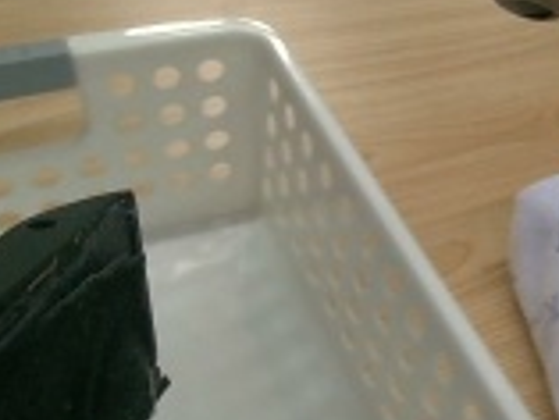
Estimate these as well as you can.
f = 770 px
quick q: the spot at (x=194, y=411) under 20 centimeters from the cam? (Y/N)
N
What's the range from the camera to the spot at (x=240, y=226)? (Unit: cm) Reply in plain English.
Looks like 31.6 centimeters.
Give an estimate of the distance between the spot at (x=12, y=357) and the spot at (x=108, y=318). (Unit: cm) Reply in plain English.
Roughly 1.5 centimeters.
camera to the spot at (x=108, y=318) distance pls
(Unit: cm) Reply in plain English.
Somewhere near 8.3 centimeters.
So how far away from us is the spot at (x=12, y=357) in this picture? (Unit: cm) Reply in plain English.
6.9 centimeters from the camera.
